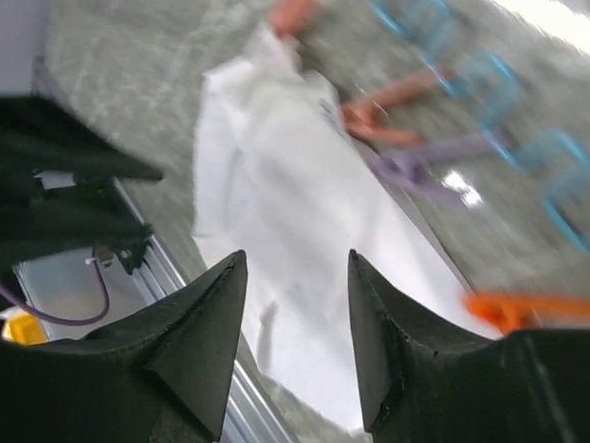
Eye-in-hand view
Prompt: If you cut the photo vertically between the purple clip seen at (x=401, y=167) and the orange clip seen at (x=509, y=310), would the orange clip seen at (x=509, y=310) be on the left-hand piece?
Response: no

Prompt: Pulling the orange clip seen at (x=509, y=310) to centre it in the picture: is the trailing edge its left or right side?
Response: right

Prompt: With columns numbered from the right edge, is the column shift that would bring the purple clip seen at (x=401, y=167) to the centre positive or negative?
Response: positive

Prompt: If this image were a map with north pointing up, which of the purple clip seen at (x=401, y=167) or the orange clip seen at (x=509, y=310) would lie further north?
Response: the purple clip

